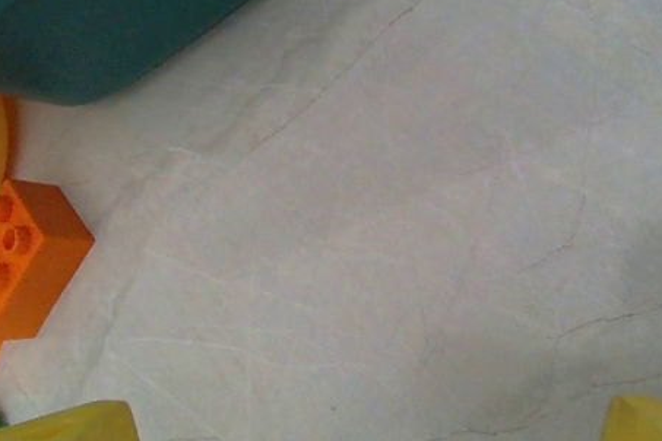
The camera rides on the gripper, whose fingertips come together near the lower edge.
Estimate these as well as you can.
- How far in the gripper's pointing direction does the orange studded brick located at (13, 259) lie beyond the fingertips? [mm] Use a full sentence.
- For the fingertips to be even with the orange studded brick located at (13, 259), the arm must advance 92 mm.
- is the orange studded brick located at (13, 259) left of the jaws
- yes
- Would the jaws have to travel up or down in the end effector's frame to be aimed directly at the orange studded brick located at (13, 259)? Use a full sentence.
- In the gripper's frame, the vertical direction toward the orange studded brick located at (13, 259) is down.
